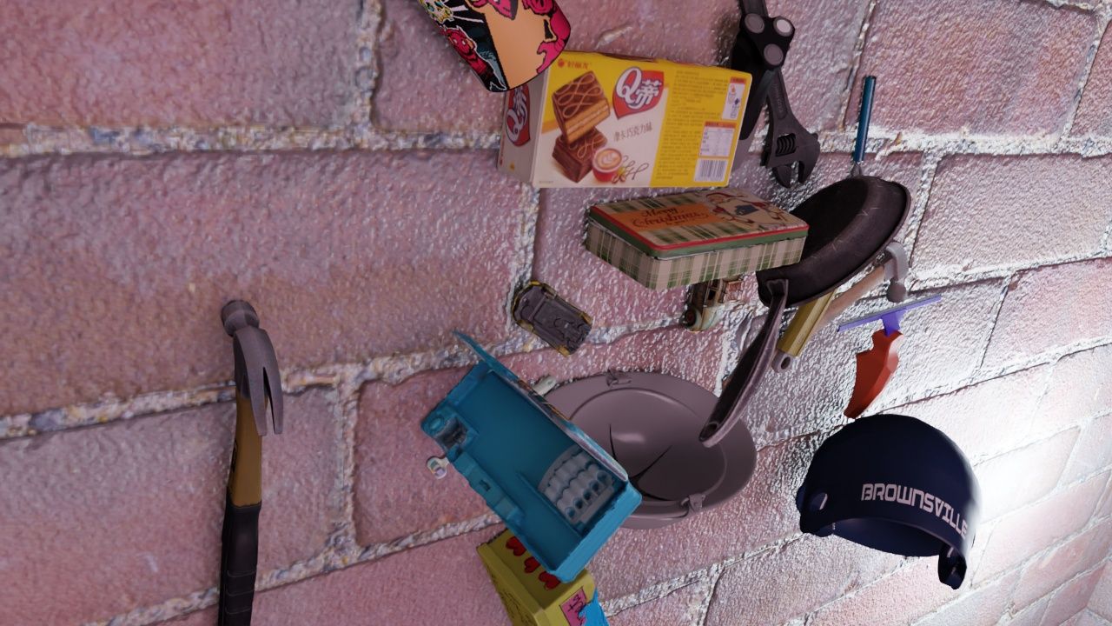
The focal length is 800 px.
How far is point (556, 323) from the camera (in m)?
0.758
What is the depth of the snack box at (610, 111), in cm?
71.3
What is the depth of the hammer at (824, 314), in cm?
103.7
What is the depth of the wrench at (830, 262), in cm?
97.9
